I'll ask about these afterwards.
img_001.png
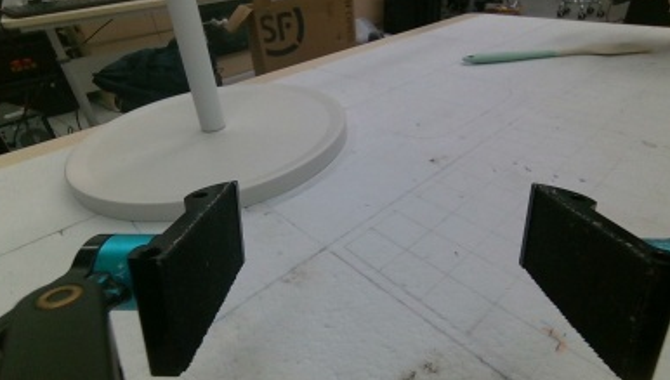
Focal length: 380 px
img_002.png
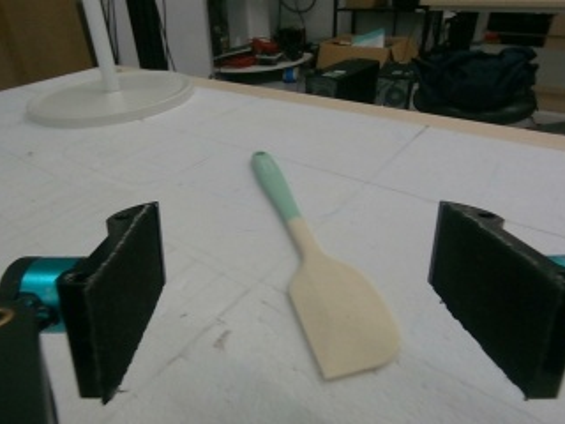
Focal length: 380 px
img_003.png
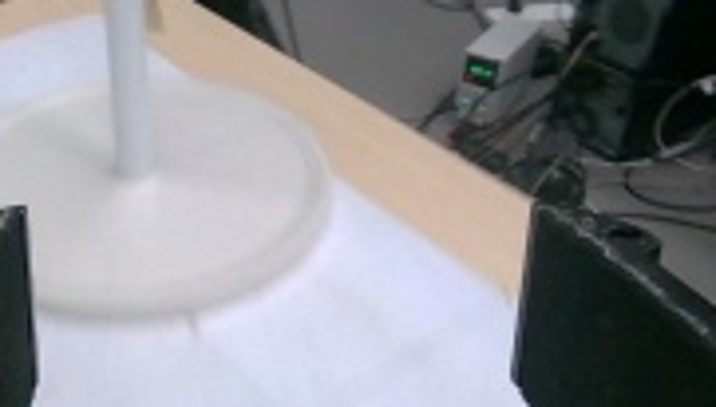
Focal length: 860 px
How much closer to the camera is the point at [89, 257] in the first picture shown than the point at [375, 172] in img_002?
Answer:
23.2 cm
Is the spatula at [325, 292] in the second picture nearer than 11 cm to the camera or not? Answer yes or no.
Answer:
No
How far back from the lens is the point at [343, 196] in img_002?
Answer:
27.7 cm
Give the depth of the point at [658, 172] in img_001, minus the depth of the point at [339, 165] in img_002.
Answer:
-9.4 cm
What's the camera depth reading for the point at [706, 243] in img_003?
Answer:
157.1 cm
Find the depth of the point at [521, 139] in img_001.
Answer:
27.6 cm
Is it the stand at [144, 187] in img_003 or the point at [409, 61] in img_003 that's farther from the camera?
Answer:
The point at [409, 61] in img_003
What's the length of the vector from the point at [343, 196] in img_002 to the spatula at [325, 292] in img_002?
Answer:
9.8 cm
